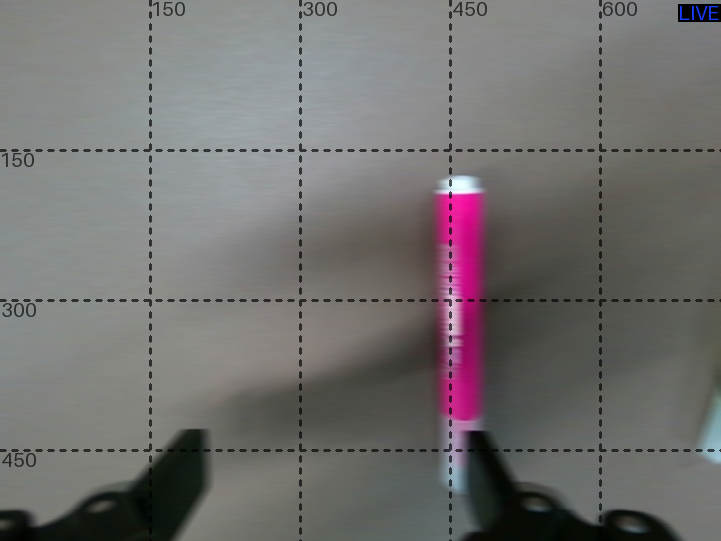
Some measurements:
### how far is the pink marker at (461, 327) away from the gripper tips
2.5 inches

